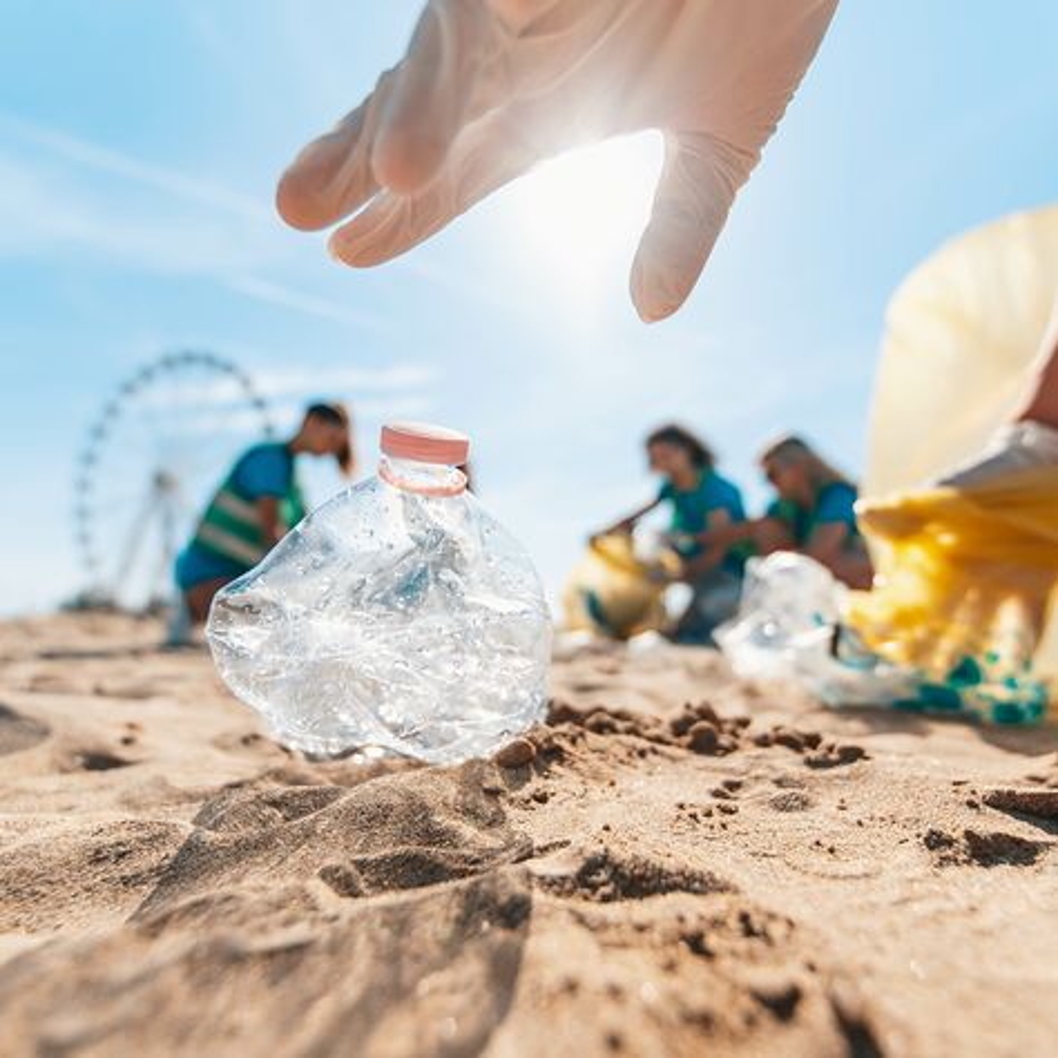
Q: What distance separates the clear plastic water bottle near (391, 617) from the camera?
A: About 44.8 centimeters.
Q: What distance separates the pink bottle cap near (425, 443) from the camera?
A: About 41.6 centimeters.
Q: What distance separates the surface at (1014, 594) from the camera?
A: About 58.9 centimeters.
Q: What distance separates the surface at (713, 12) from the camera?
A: About 47.7 centimeters.
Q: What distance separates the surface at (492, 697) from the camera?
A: About 45.9 centimeters.
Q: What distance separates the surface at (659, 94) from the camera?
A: About 49.4 centimeters.
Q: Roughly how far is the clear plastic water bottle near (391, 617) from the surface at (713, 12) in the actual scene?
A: About 25.7 centimeters.
